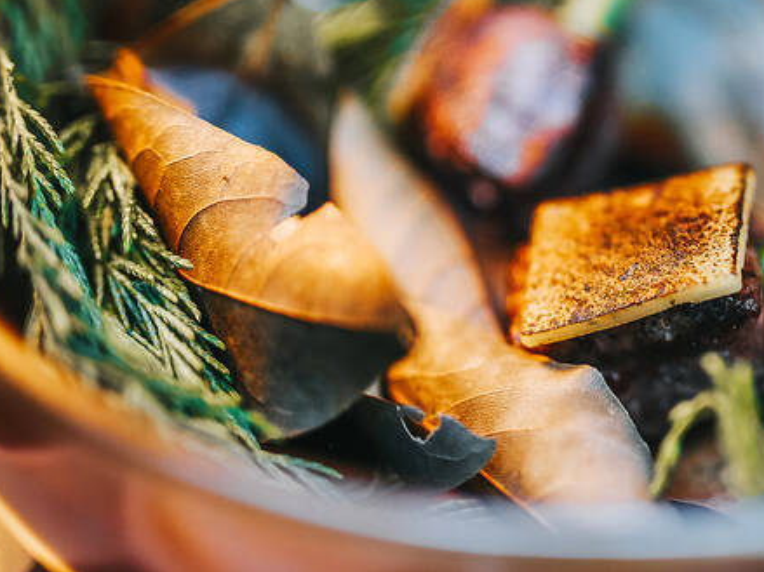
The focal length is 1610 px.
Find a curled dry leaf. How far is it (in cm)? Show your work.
Location: (474, 348)
Endpoints: (335, 122), (596, 498)
Size in the image = sqrt((596 - 335)**2 + (498 - 122)**2) = 458 px
Actual size ~ 5.6 cm
Depth = focal length * actual size / size in the image = 1610 * 5.6 / 458 = 19.7 cm
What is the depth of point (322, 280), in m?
0.182
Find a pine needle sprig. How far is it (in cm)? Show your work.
Location: (140, 265)
Endpoints: (70, 126), (209, 390)
Size in the image = sqrt((209 - 70)**2 + (390 - 126)**2) = 298 px
Actual size ~ 3.4 cm
Depth = focal length * actual size / size in the image = 1610 * 3.4 / 298 = 18.4 cm
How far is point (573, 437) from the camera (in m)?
0.186
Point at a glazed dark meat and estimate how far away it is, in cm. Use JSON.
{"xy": [679, 350], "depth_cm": 19.4}
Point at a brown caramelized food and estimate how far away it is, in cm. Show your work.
Location: (646, 289)
Endpoints: (514, 296), (757, 279)
Size in the image = sqrt((757 - 514)**2 + (296 - 279)**2) = 244 px
Actual size ~ 2.9 cm
Depth = focal length * actual size / size in the image = 1610 * 2.9 / 244 = 19.1 cm
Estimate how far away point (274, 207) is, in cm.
18.8
